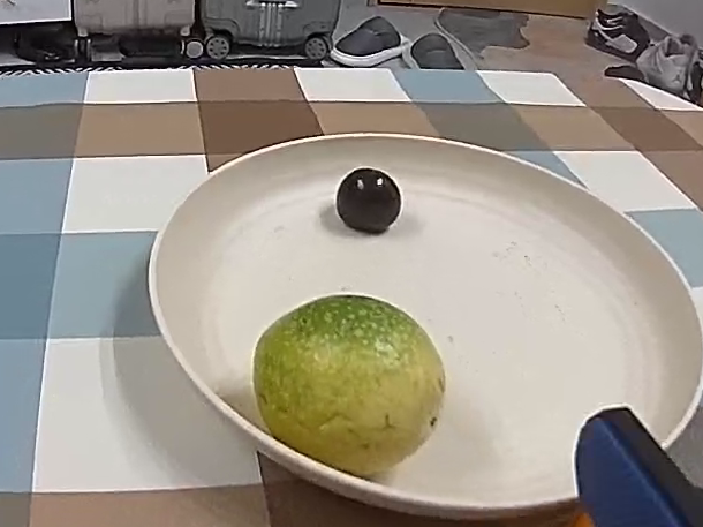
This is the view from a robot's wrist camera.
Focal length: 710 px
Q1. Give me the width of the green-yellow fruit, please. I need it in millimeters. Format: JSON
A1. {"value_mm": 61}

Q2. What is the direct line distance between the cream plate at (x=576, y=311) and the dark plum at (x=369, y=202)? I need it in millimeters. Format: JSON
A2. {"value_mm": 109}

